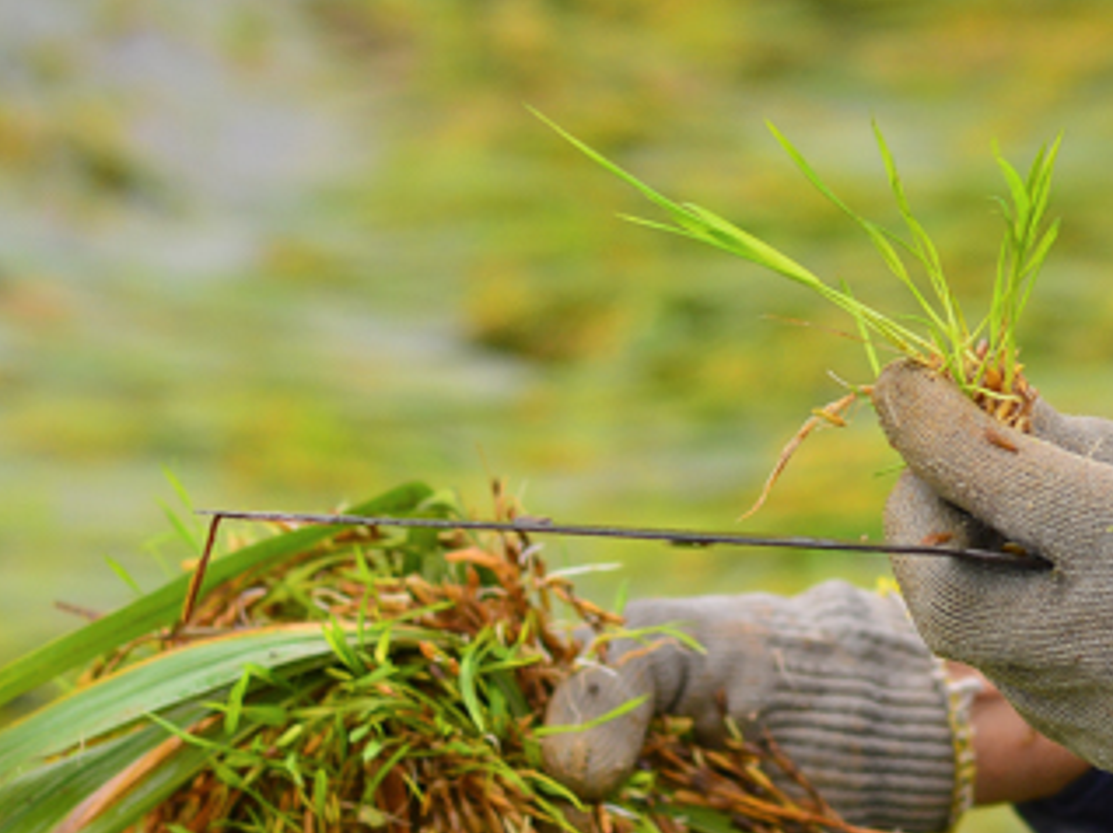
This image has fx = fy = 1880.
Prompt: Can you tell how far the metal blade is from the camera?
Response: Approx. 54.2 cm.

